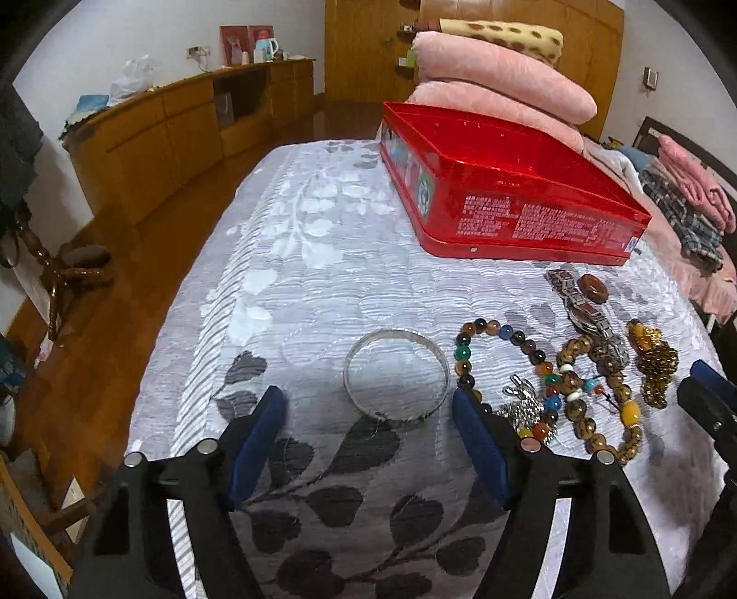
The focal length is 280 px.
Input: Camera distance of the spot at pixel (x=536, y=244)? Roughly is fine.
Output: roughly 7 inches
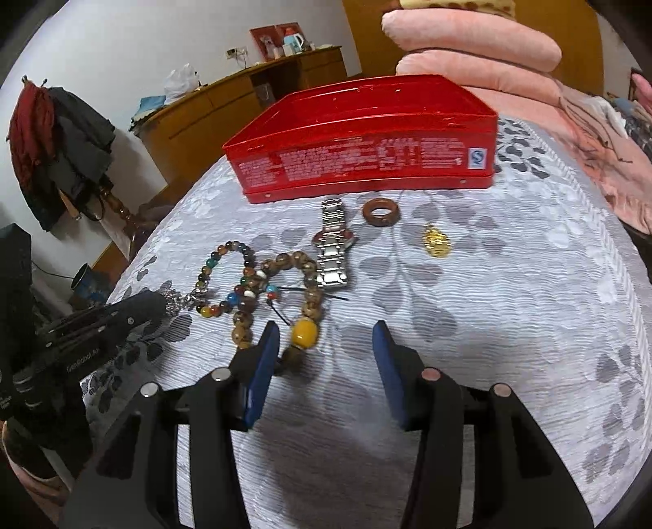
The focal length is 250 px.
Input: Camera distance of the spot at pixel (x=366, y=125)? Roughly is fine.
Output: roughly 6 inches
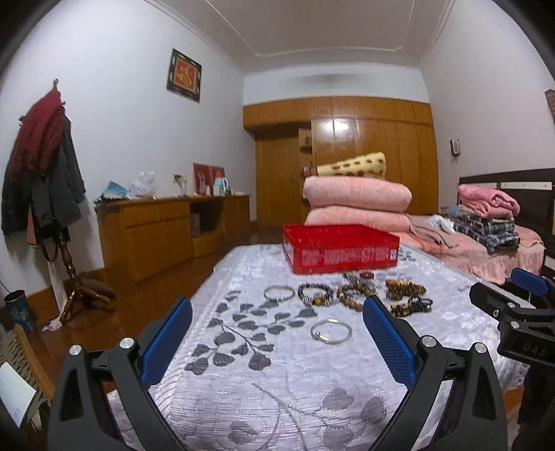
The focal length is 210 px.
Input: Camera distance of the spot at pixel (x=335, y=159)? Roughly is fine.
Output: roughly 133 inches
